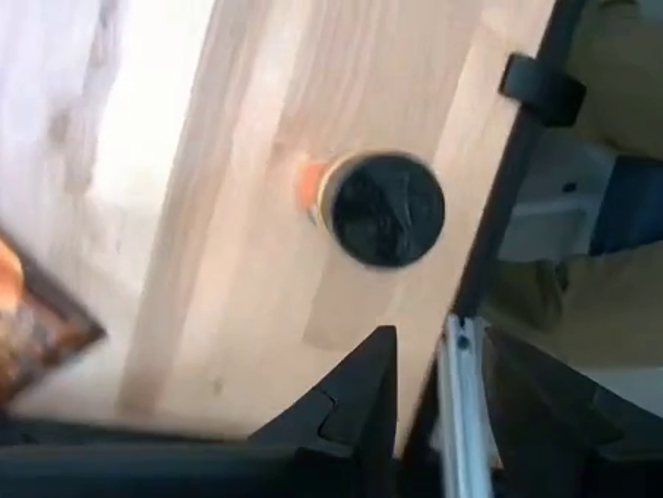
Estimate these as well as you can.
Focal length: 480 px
If the gripper were lined up over the black lid but meant to reach the orange-red printed packet at pixel (5, 327), which way should it shift in the image, right or left?
(A) right
(B) left

(B) left

The arm nudges the black lid directly toward the orange-red printed packet at pixel (5, 327). In which image direction does the black lid move, right or left?
(A) left
(B) right

(A) left

For a loop over y counting up from 0 in top-left-origin pixel coordinates, which is reached first, the orange-red printed packet at pixel (5, 327) or the black lid?
(A) the black lid
(B) the orange-red printed packet

(A) the black lid

Scrolling through this picture from its lower end, which of the orange-red printed packet at pixel (5, 327) or the black lid do you come across first?
(A) the black lid
(B) the orange-red printed packet

(B) the orange-red printed packet

